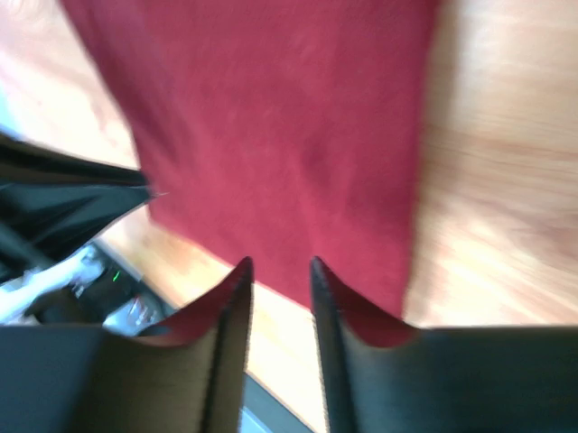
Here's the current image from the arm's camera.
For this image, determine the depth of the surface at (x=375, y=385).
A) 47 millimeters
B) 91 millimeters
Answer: A
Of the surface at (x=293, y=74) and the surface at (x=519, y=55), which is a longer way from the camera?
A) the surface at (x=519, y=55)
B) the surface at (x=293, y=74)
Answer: B
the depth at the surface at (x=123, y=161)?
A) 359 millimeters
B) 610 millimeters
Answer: A
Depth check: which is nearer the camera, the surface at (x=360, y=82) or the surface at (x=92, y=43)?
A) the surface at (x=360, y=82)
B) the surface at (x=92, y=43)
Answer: A
